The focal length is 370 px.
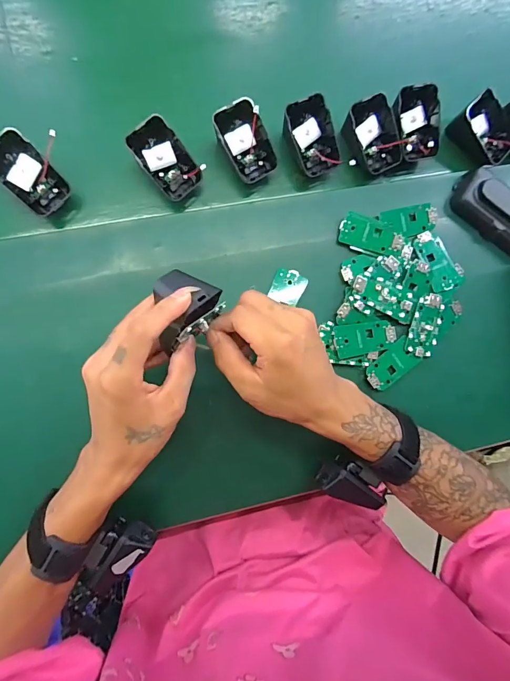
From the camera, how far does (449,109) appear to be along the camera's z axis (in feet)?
1.35

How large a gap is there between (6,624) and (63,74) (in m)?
0.54

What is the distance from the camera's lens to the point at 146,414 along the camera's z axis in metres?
0.27

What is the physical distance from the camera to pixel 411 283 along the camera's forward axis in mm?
386

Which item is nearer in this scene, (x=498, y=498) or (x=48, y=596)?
(x=48, y=596)

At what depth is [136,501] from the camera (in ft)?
1.12

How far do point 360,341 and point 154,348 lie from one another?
199 millimetres

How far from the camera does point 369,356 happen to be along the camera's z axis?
38.0cm

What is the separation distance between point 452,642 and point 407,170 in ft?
1.45

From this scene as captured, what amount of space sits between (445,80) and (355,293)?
270 mm

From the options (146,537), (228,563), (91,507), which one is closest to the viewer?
(91,507)

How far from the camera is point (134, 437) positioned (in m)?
0.27

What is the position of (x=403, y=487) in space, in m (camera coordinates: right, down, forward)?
(0.133, 0.132, 0.336)

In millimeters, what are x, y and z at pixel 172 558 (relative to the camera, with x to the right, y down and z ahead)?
(-95, 252, 434)

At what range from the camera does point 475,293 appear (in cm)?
40.3

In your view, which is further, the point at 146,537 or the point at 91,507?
the point at 146,537

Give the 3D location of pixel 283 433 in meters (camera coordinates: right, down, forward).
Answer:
(0.028, 0.093, 0.374)

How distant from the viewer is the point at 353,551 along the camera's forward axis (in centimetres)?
41.5

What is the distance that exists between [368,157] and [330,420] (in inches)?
10.86

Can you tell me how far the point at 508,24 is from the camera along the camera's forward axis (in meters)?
0.43

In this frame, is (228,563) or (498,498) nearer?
(498,498)

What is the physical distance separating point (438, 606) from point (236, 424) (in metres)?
0.24

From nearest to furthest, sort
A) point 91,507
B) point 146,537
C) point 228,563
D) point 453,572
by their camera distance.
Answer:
point 91,507 → point 146,537 → point 453,572 → point 228,563
